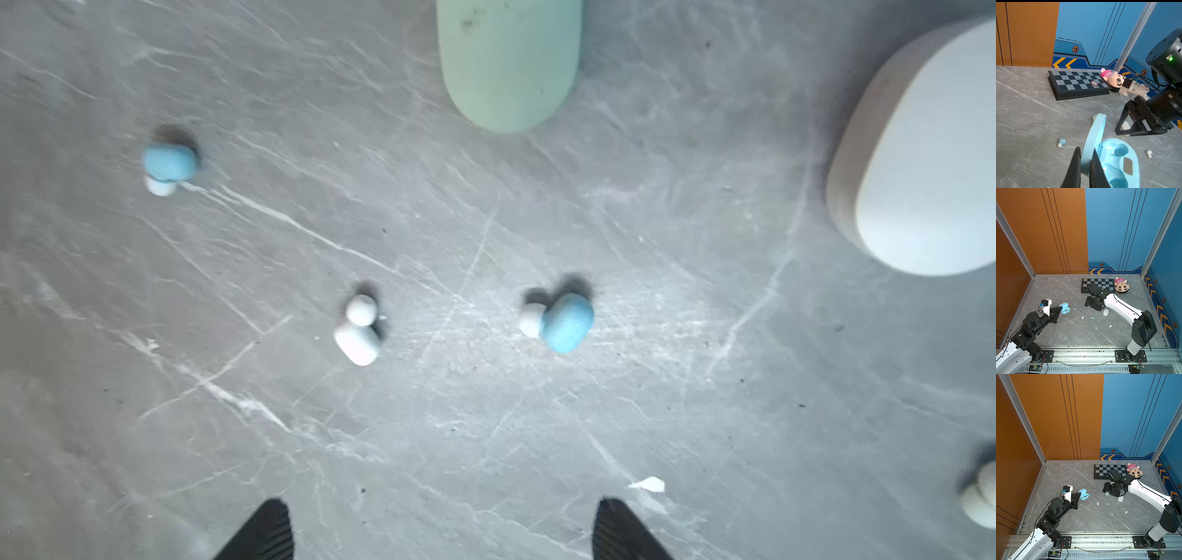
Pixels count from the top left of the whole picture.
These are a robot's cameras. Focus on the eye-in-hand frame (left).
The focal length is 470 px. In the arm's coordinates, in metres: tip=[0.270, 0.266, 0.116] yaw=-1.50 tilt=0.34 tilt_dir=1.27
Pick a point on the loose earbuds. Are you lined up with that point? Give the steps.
Loose earbuds: at (567, 323)
Going straight down, the gripper lands at: (516, 300)
Gap right in the image ≈ 0.020 m
Gap up in the image ≈ 0.000 m
Image right, in the arm's axes = (cos(yaw), sin(yaw)) = (cos(-1.50), sin(-1.50)) = (0.071, -0.997)
Image up, in the arm's axes = (-sin(yaw), cos(yaw)) = (0.997, 0.071)
Move = gap right × image right + gap up × image up = 0.020 × (0.071, -0.997) + 0.000 × (0.997, 0.071) = (0.001, -0.020) m
Goal = tip + move = (0.270, 0.266) + (0.001, -0.020) = (0.271, 0.246) m
Length of the move = √(0.001² + (-0.020)²) = 0.02002 m
Lined up (within 0.02 m)? 0.02002 ≥ 0.02, so no
